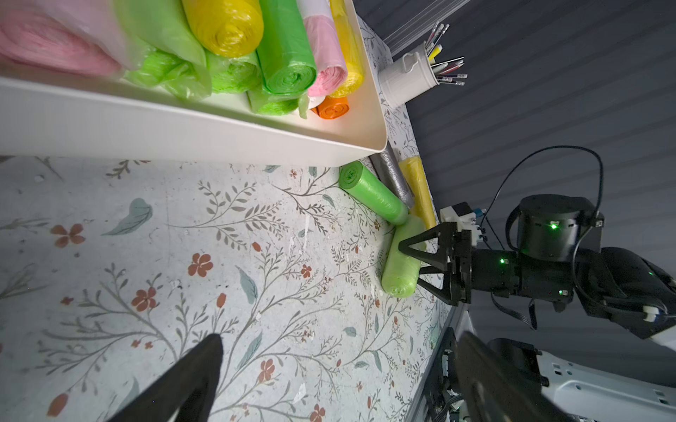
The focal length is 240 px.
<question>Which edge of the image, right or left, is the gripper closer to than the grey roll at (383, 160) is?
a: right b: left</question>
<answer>b</answer>
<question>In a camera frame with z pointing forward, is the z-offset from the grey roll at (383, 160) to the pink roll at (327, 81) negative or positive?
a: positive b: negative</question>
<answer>b</answer>
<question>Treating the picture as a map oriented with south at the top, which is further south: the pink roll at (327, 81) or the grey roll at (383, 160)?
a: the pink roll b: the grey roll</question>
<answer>a</answer>
